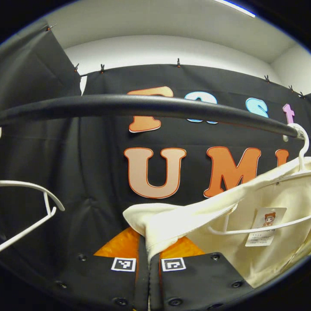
Estimate how far from the lens the surface at (46, 234) is.
(A) 0.388 m
(B) 0.780 m
(C) 1.570 m
(D) 3.160 m
A
Estimate how far from the lens the surface at (191, 64) is.
(A) 1.331 m
(B) 2.080 m
(C) 0.852 m
C
Estimate how far from the lens the surface at (66, 230) is.
(A) 0.520 m
(B) 0.262 m
A
Estimate how far from the lens the surface at (63, 203) is.
(A) 0.395 m
(B) 0.566 m
B
